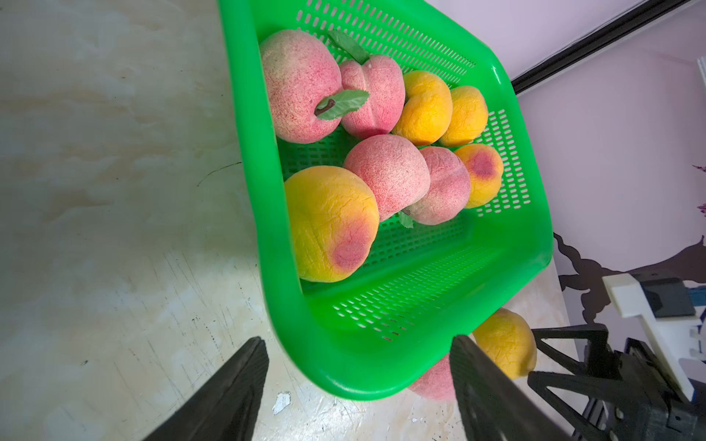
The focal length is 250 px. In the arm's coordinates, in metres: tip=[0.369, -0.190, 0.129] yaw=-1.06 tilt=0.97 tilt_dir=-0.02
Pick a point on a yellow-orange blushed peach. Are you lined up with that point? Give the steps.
Yellow-orange blushed peach: pixel (334, 219)
Spot straight below the gripper: (320, 343)
Error right in the picture ≈ 0.009 m
Error up in the picture ≈ 0.060 m
Picture right, in the arm's axes = (cos(yaw), sin(yaw)) = (cos(-1.06), sin(-1.06)) = (0.489, -0.872)
Picture up, in the arm's axes = (-sin(yaw), cos(yaw)) = (0.872, 0.489)
Move = error right × picture right + error up × picture up = 0.009 × (0.489, -0.872) + 0.060 × (0.872, 0.489) = (0.057, 0.021) m
New position = tip + move = (0.369, -0.190) + (0.057, 0.021) = (0.426, -0.169) m
Distance to move = √(0.057² + 0.021²) = 0.061 m
Lined up (within 0.02 m)? 0.061 ≥ 0.02, so no
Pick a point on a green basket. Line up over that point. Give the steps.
Green basket: pixel (364, 331)
Spot straight below the gripper: (320, 343)
Error right in the picture ≈ 0.043 m
Error up in the picture ≈ 0.000 m
Picture right, in the arm's axes = (cos(yaw), sin(yaw)) = (cos(-1.06), sin(-1.06)) = (0.489, -0.872)
Picture up, in the arm's axes = (-sin(yaw), cos(yaw)) = (0.872, 0.489)
Move = error right × picture right + error up × picture up = 0.043 × (0.489, -0.872) + 0.000 × (0.872, 0.489) = (0.021, -0.037) m
New position = tip + move = (0.369, -0.190) + (0.021, -0.037) = (0.390, -0.227) m
Distance to move = √(0.021² + (-0.037)²) = 0.043 m
Lined up already (within 0.02 m)? 0.043 ≥ 0.02, so no
